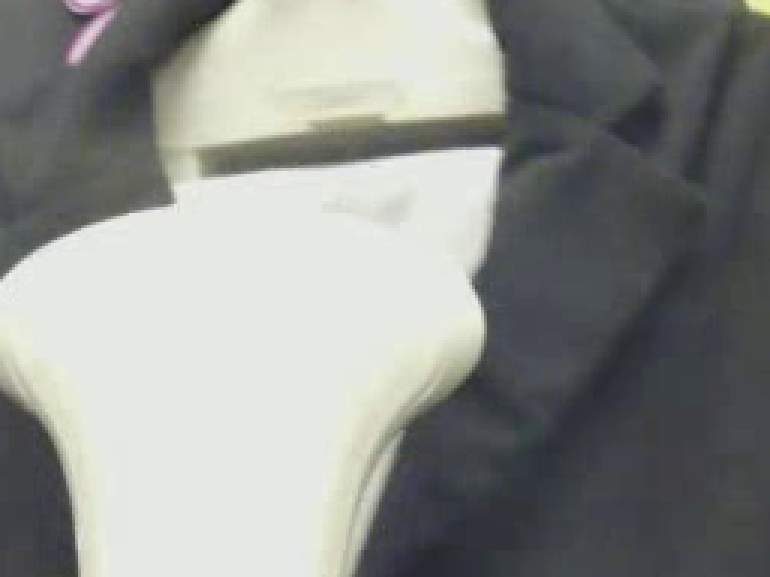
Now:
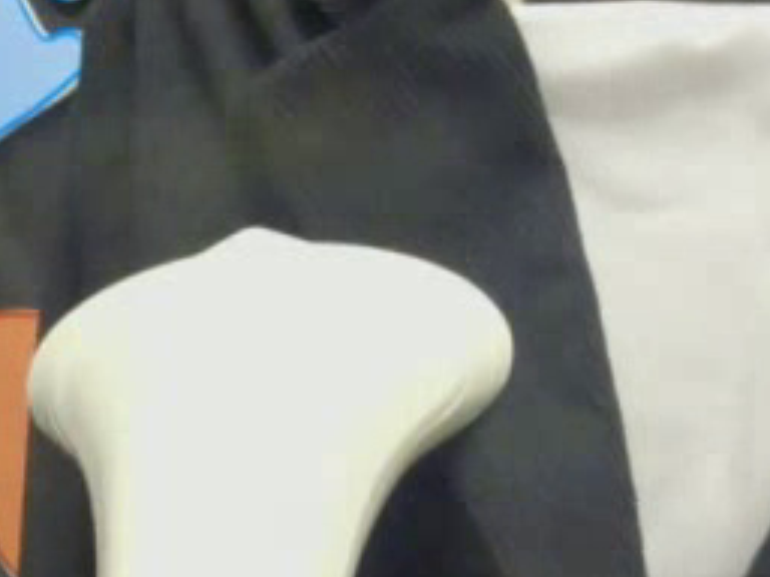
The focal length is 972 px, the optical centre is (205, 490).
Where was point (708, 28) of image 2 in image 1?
[318, 187]
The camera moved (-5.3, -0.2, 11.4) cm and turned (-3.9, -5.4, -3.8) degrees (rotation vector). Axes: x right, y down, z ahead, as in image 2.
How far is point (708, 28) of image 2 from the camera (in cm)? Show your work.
In image 1: (318, 187)
Lens distortion: too large to triangulate
Depth by eye: about 18.9 cm
